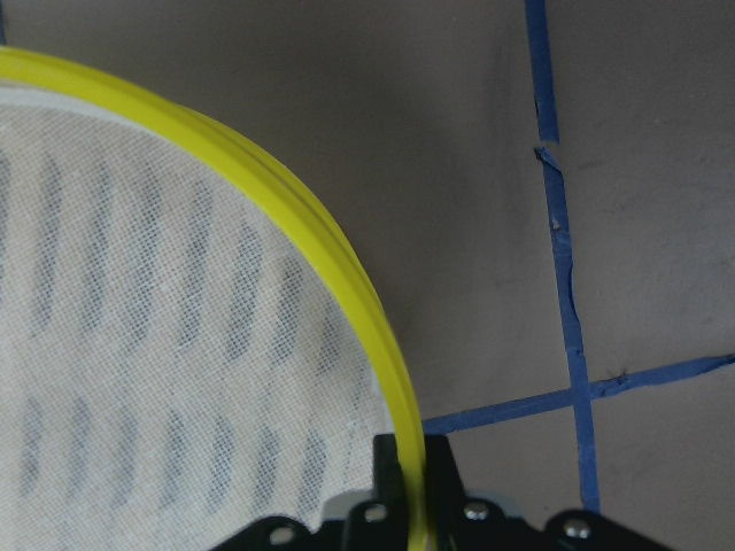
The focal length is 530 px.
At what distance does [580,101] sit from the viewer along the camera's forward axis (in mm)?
262

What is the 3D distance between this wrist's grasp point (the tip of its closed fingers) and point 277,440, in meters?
0.045

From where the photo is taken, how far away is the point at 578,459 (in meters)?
0.291

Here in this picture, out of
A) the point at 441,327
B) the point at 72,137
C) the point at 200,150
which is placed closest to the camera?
the point at 200,150

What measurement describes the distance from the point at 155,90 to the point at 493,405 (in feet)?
0.736

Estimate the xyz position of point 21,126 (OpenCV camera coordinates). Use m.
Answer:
(-0.100, -0.043, 0.153)

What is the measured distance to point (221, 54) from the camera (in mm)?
239

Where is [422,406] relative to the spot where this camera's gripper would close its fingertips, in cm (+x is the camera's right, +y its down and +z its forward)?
(1.5, 1.0, 11.5)

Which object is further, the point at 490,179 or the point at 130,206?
the point at 490,179

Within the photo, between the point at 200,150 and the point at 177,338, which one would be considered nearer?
the point at 200,150

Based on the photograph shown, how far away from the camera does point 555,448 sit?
28.8cm

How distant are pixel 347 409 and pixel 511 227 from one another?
141mm

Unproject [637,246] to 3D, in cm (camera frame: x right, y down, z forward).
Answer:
(13.9, -1.5, 27.7)

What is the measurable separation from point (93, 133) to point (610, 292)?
0.805 feet

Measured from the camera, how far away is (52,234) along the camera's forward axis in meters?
0.164

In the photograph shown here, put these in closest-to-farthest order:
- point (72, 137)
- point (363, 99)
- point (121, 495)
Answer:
point (72, 137)
point (121, 495)
point (363, 99)

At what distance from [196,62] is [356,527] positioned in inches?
8.25

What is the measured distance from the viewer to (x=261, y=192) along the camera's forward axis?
12.5 centimetres

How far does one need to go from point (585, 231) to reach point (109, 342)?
0.222 meters

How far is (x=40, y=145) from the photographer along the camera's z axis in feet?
0.508

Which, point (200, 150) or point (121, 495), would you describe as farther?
point (121, 495)

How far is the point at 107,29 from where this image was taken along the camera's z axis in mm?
232

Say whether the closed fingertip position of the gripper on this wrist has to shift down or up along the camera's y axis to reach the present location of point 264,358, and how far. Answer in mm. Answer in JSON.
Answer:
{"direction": "up", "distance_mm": 31}

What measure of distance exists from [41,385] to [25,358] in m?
0.010

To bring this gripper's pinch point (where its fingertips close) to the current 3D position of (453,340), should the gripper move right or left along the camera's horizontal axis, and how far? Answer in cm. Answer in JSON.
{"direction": "right", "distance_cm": 3.1}

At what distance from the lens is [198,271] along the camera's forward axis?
0.168m

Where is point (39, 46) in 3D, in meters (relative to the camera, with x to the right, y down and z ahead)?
(-0.143, -0.099, 0.230)
